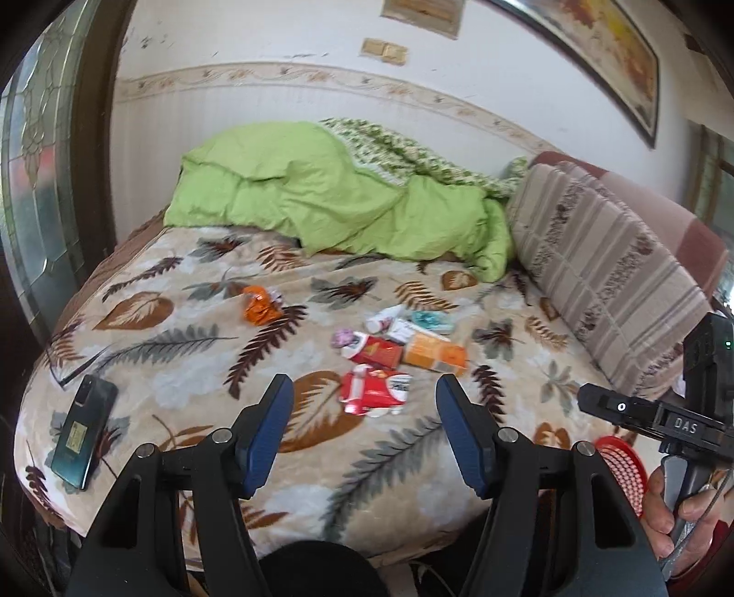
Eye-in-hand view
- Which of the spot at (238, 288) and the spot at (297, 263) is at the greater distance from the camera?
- the spot at (297, 263)
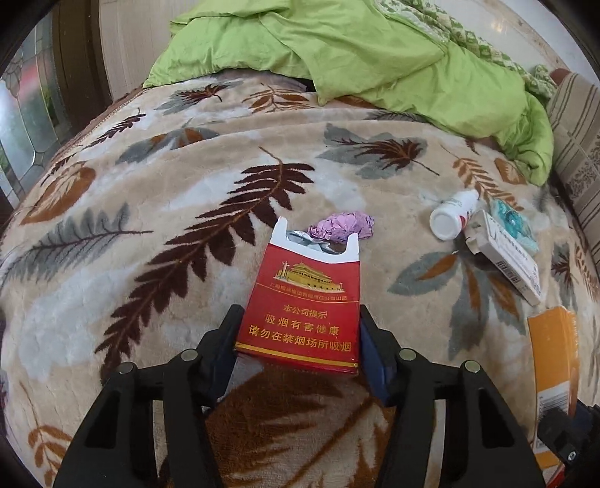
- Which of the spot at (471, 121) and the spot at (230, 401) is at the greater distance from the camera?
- the spot at (471, 121)
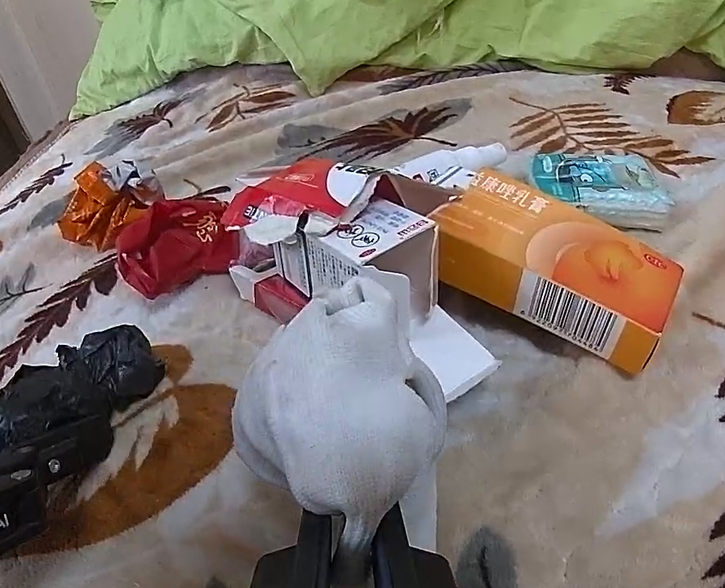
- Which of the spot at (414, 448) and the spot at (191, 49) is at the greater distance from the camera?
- the spot at (191, 49)
